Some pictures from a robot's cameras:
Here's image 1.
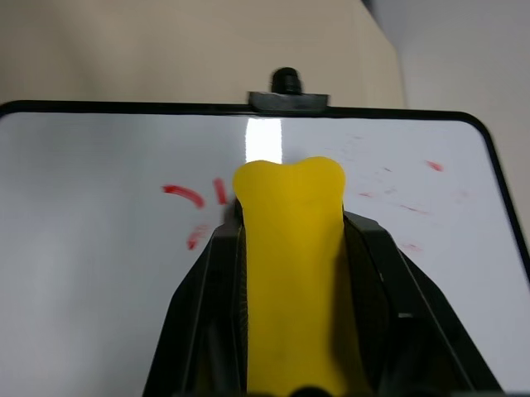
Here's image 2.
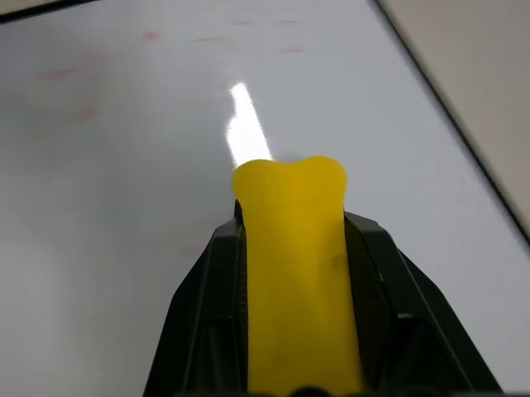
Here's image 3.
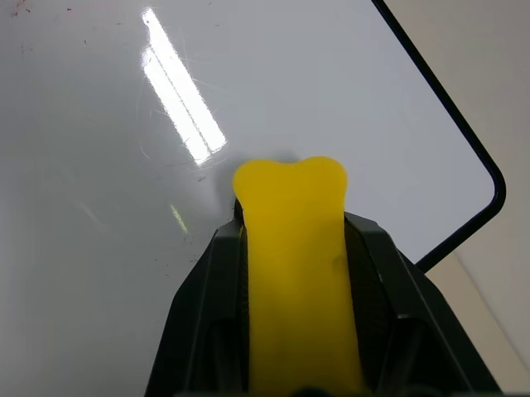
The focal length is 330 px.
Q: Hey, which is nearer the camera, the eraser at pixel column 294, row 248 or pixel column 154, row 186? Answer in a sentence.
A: Of the eraser at pixel column 294, row 248 and pixel column 154, row 186, the shallower in depth is the eraser at pixel column 294, row 248.
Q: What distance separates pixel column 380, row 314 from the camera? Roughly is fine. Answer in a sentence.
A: The depth of pixel column 380, row 314 is 0.06m.
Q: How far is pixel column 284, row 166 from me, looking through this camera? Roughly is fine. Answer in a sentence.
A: The distance from the camera to pixel column 284, row 166 is 0.10m.
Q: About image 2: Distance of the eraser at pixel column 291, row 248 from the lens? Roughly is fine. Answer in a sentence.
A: Relative to the camera, the eraser at pixel column 291, row 248 sits at a depth of 0.09m.
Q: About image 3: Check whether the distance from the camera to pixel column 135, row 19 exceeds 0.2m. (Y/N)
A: N
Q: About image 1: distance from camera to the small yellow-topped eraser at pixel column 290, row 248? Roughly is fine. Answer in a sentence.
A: Seen from the camera, the small yellow-topped eraser at pixel column 290, row 248 lies at a depth of 0.09m.
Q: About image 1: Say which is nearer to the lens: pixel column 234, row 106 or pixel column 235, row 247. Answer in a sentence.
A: In the depth comparison of pixel column 234, row 106 and pixel column 235, row 247, the closer one is pixel column 235, row 247.
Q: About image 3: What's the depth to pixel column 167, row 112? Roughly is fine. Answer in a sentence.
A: The distance between the lens and pixel column 167, row 112 is 0.11m.
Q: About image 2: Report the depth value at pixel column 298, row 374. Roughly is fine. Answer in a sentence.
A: The distance from the camera to pixel column 298, row 374 is 0.07m.
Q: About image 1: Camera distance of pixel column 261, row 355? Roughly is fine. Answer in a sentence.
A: From the lens, pixel column 261, row 355 is about 0.08m away.
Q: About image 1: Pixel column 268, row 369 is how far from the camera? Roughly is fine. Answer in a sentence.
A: Judging by eye, pixel column 268, row 369 is 0.08m from the camera.
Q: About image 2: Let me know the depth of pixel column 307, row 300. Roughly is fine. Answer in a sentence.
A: Pixel column 307, row 300 sits 0.08m from the camera.
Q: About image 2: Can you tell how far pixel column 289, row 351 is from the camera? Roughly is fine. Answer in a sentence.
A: Pixel column 289, row 351 has a depth from the camera of 0.07m.
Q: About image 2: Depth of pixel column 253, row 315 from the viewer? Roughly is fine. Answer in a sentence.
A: The z-distance from the camera to pixel column 253, row 315 is 0.08m.
